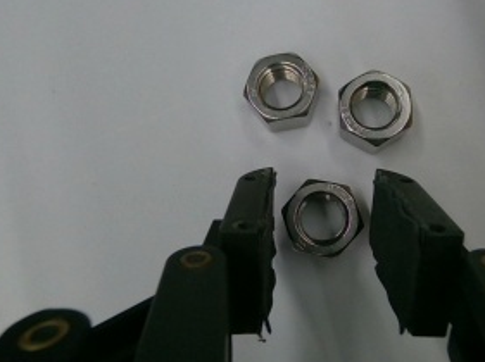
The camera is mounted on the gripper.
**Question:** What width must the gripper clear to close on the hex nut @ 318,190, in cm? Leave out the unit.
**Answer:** 2.4

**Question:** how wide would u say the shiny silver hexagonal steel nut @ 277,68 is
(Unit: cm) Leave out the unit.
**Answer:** 2.2

